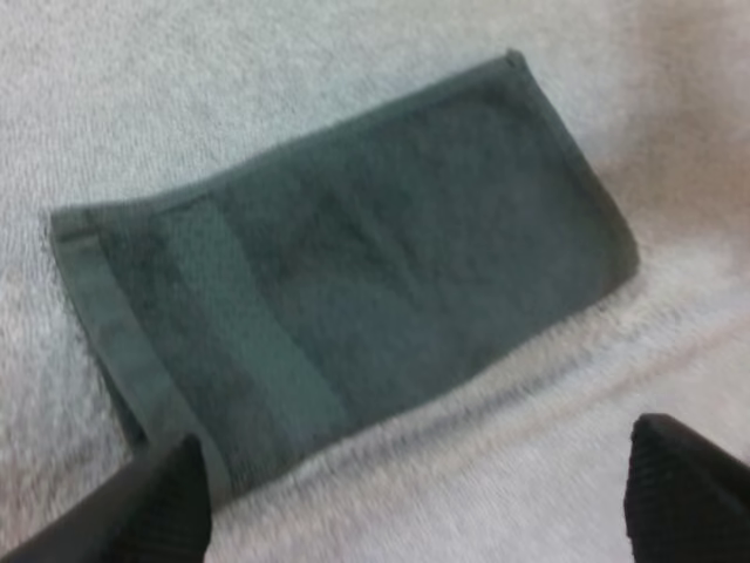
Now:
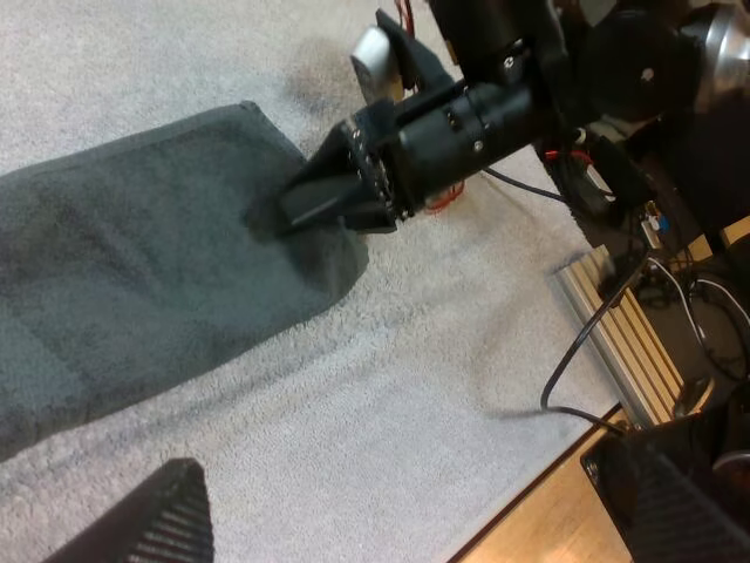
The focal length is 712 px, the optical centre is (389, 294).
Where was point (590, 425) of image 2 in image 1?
out of view
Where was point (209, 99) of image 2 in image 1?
[475, 50]
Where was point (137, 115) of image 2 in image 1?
[400, 74]
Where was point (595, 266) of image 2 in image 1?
out of view
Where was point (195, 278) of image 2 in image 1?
[449, 275]
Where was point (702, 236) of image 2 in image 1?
out of view
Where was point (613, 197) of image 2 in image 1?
out of view
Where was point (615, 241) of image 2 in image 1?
out of view
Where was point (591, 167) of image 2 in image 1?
out of view
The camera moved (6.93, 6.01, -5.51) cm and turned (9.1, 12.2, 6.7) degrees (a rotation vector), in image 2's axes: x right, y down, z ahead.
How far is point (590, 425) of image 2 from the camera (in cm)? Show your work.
In image 1: out of view, so can't triangulate
Depth by eye ≈ 59.5 cm
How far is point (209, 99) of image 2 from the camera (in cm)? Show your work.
In image 1: (475, 50)
Lens distortion: small
Without the rotation = (475, 50) rotated by (-9.1, -12.2, -6.7) degrees = (301, 172)
Shift in x = 301 - 209 = 92 px
Pixels from centre = 301 - 389 = -88 px
Depth = (focal length × move right - pixels from centre × move ahead) / shift = (712 × 6.93 - (-88) × (-5.51)) / 92 = (4934.16 - 484.88) / 92 = 4449.28 / 92 = 48.4 cm
